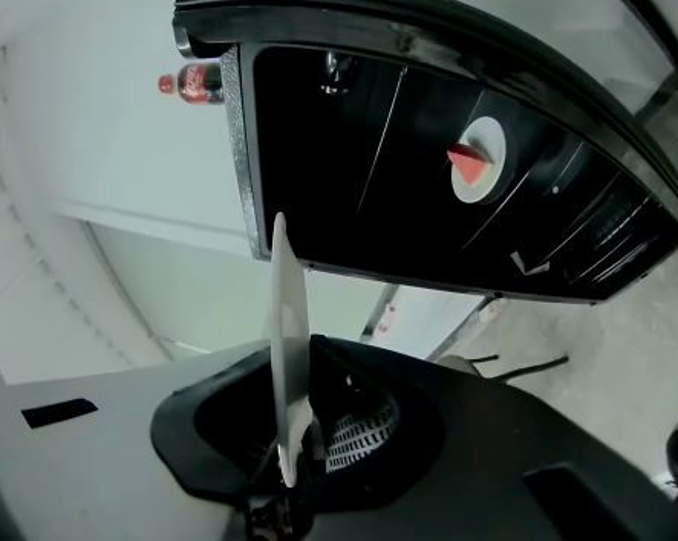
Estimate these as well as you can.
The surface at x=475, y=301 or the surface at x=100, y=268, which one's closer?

the surface at x=475, y=301

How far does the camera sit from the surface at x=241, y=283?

1.30 meters

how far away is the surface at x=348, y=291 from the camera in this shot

1.30 meters

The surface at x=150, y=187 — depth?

0.67 meters

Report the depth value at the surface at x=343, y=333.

1.65 meters

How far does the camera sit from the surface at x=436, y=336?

1.29 meters

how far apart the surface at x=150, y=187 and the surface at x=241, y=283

0.76 meters

